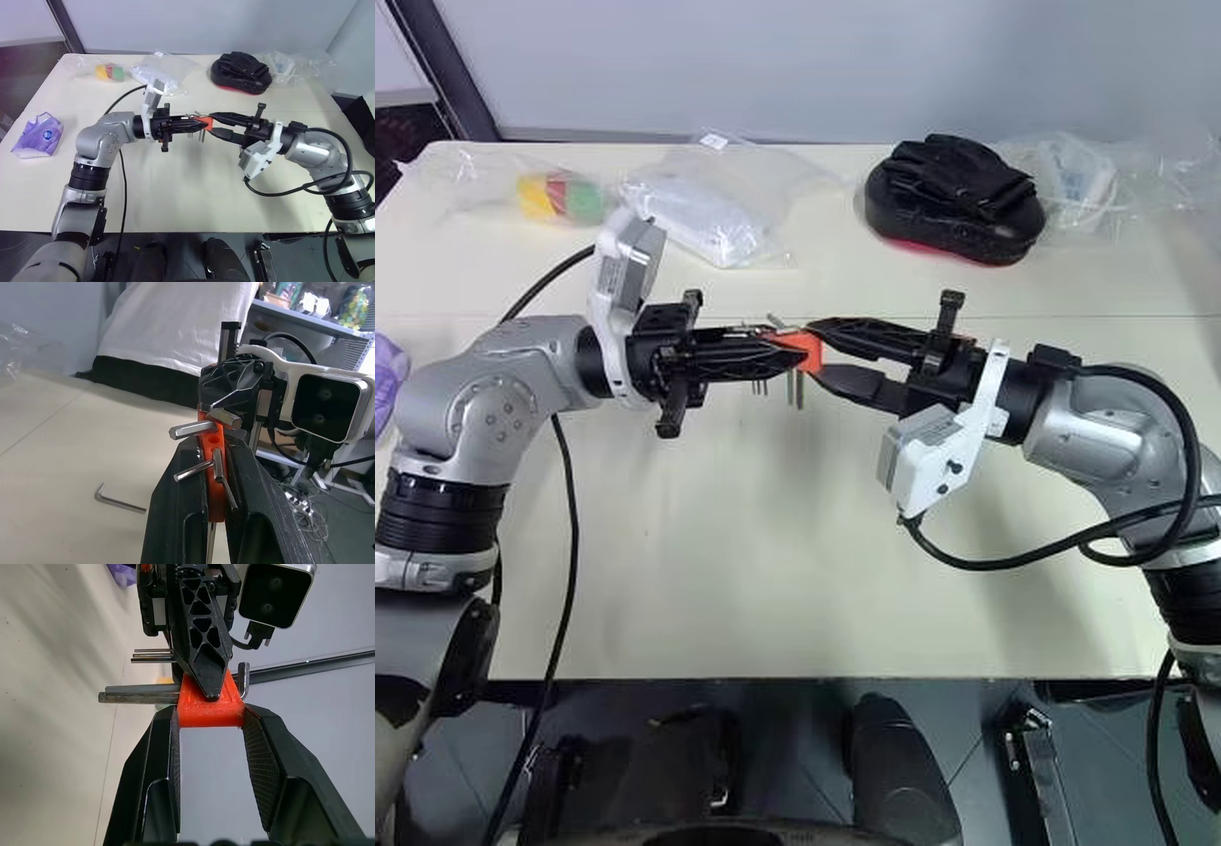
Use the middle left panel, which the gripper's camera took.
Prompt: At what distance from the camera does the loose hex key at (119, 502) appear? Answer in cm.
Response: 29.1 centimeters

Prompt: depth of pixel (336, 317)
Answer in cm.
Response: 128.7 centimeters

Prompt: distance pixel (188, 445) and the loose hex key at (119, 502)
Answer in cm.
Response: 24.5 centimeters

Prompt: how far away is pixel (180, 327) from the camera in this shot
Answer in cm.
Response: 59.3 centimeters

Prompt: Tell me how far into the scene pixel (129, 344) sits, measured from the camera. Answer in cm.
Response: 61.0 centimeters

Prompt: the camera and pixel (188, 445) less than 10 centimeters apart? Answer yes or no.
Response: yes

